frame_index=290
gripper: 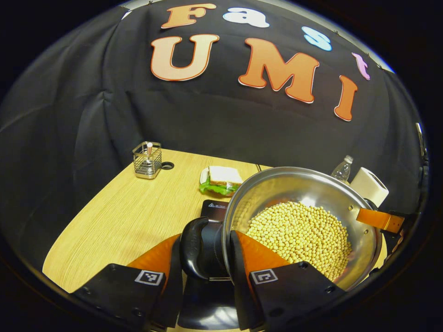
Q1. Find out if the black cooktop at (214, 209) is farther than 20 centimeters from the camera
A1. Yes

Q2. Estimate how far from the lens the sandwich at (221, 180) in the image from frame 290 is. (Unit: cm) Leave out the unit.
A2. 43.5

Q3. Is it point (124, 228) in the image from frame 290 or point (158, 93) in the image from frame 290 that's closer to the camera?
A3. point (124, 228) in the image from frame 290

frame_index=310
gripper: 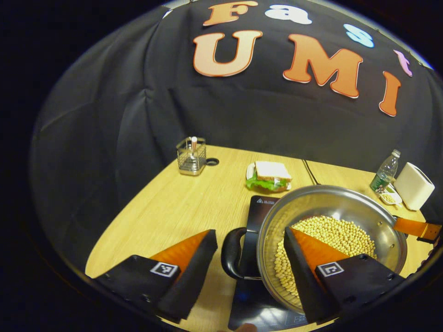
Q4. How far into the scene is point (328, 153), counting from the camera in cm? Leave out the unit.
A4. 56.8

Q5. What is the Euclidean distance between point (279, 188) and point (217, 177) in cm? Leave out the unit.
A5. 19.9

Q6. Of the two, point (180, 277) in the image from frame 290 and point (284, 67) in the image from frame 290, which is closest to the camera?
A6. point (180, 277) in the image from frame 290

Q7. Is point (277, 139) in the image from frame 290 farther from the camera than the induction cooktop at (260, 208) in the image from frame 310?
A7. Yes

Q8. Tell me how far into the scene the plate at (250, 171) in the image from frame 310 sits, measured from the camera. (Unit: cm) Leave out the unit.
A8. 46.8

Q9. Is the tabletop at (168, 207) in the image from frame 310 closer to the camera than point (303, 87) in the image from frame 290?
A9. Yes

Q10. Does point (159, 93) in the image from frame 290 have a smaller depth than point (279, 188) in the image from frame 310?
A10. No

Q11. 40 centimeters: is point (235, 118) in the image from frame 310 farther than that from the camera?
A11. Yes

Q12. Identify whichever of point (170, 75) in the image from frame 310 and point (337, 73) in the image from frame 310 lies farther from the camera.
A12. point (170, 75) in the image from frame 310

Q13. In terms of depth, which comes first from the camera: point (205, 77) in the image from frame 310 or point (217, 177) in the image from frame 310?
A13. point (217, 177) in the image from frame 310

